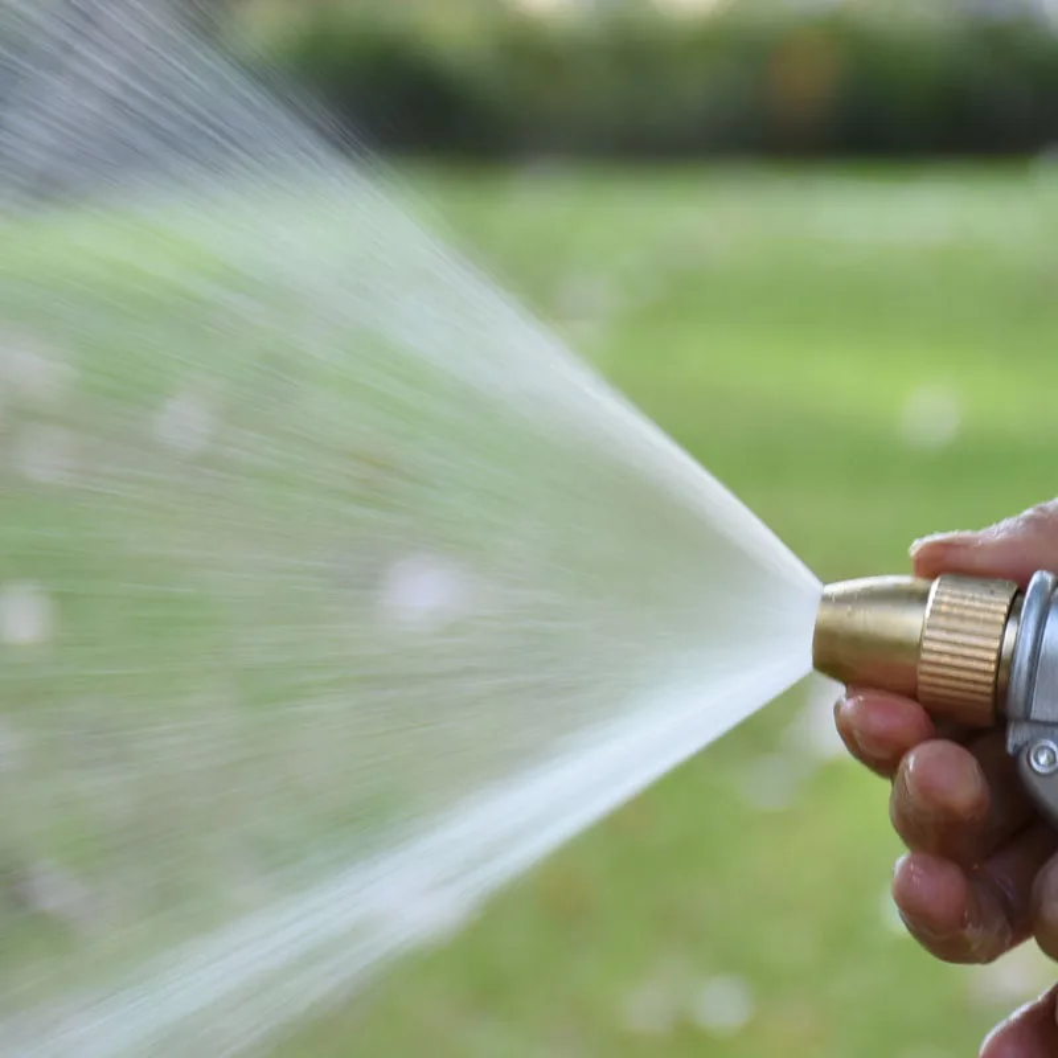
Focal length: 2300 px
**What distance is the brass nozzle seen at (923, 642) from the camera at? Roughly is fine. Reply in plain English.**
The depth is 47 cm.

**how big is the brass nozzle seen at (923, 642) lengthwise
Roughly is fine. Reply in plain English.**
Roughly 4 cm at its longest.

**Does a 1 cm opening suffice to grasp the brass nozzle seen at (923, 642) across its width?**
No

